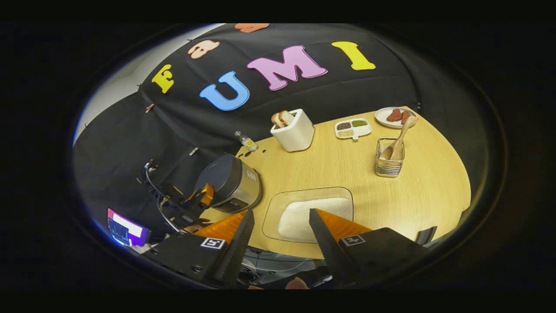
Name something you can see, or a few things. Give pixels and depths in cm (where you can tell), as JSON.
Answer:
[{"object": "small bottle", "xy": [246, 141], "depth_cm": 76.3}, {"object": "white toaster", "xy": [294, 130], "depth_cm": 49.1}, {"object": "cooker", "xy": [230, 182], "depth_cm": 38.9}, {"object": "wooden spoon", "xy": [397, 141]}, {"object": "wooden table", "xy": [425, 191]}, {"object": "wire chopstick holder", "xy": [389, 162]}]

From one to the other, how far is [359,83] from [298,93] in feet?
1.25

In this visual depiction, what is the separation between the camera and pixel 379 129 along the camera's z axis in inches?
15.45

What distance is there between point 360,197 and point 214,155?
1147 mm

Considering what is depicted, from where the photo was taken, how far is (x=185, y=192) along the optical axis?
125.4cm

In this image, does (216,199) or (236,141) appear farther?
(236,141)

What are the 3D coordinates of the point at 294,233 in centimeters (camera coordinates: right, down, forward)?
(4.9, 22.7, 34.4)

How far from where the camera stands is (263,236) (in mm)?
392

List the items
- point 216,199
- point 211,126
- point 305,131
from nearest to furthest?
1. point 216,199
2. point 305,131
3. point 211,126

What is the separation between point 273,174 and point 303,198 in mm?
209

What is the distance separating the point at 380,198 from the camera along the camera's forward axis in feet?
0.85

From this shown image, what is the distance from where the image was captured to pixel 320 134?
1.925ft

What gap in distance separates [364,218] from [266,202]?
356mm

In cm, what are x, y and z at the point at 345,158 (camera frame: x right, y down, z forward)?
(23.7, -3.6, 42.4)

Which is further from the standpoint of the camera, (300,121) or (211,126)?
(211,126)

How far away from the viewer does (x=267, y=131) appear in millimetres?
899

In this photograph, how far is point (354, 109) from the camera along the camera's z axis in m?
0.59

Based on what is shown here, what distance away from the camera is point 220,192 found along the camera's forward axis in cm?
37.4
